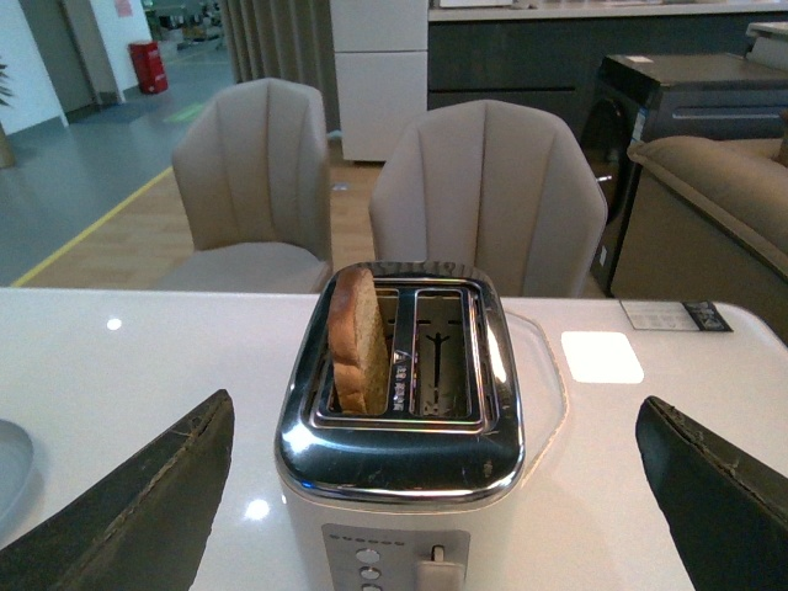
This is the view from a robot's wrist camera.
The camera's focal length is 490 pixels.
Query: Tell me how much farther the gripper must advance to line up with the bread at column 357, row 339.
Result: 20.0 centimetres
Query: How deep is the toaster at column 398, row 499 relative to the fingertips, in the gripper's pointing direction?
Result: 10.0 centimetres
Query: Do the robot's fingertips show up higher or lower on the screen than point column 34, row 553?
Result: Higher
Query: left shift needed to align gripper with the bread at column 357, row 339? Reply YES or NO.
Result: YES
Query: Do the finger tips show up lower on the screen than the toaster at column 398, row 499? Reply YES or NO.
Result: NO
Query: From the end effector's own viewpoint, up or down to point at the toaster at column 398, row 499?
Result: Down
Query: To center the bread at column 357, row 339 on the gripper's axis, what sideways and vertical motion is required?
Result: 3.3 centimetres to the left / 12.0 centimetres down
